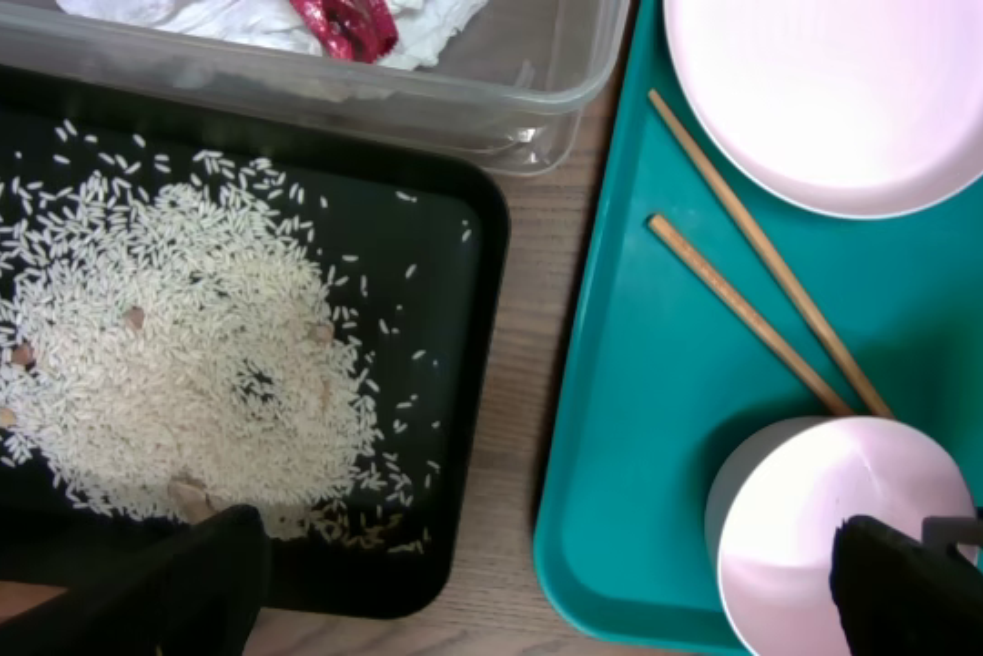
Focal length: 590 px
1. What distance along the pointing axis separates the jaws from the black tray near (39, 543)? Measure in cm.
11.2
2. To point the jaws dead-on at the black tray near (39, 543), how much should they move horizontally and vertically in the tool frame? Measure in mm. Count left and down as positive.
(218, 119)
